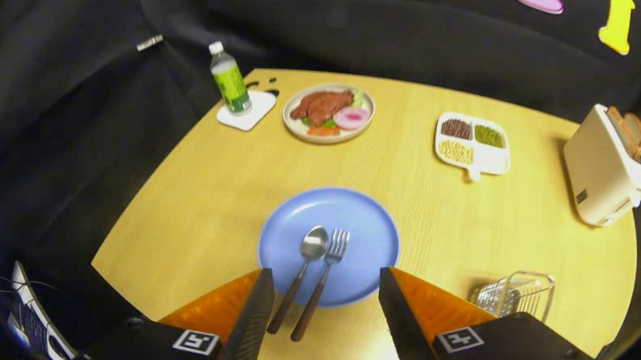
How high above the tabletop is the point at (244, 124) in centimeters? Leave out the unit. 1.6
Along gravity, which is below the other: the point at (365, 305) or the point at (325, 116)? point at (365, 305)
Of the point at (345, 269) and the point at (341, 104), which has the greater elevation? point at (341, 104)
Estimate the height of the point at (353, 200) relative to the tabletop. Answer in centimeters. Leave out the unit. 1.5
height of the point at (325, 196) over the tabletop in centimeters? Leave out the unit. 1.9
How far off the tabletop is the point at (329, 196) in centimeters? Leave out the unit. 1.8
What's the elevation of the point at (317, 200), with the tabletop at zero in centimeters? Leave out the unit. 1.6
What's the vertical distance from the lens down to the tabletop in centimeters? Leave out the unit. 37.5
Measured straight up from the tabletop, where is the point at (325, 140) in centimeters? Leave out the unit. 1.6
